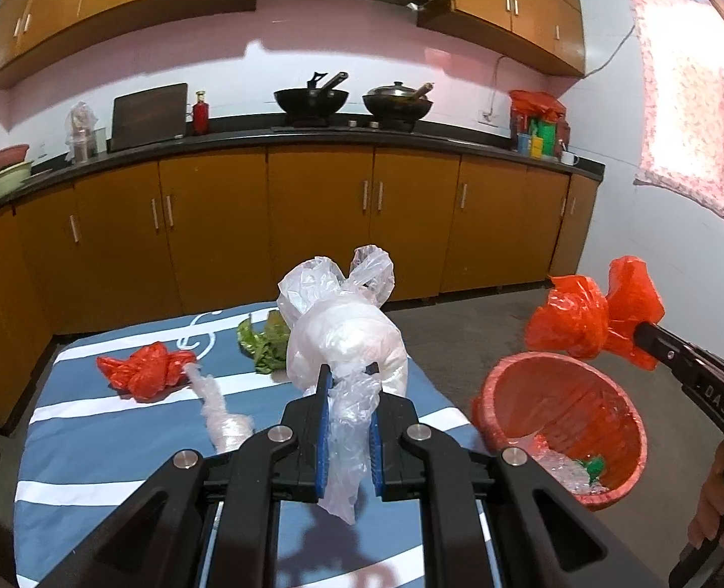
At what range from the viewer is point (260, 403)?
1.067 ft

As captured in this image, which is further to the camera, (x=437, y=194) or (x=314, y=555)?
(x=437, y=194)

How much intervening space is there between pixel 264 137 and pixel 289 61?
71.3 cm

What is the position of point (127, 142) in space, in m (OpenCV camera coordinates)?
(-1.120, -0.735, 1.037)

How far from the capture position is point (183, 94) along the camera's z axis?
3.532 feet

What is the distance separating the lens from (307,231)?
43.15 inches

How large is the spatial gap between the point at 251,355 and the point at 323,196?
2.575 feet

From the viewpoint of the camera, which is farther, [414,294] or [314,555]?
[414,294]

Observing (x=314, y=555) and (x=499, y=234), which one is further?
(x=499, y=234)

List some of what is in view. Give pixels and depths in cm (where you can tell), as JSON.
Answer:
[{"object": "green wrapper", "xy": [263, 346]}, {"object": "red bin", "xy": [567, 422], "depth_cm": 42.4}, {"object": "striped blue cloth", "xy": [99, 452]}, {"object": "twisted clear bag", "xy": [220, 412]}]

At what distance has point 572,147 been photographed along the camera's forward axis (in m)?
1.56

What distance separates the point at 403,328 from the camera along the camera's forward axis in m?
1.31

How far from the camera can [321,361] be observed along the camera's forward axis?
0.398 feet

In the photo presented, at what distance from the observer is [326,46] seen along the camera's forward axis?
1193mm

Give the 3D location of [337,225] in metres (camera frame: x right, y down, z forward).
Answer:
(-0.090, -0.253, 1.119)

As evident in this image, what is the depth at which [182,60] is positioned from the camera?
1.00m

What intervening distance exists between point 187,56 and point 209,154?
0.80 meters

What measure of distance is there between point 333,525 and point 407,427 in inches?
8.23
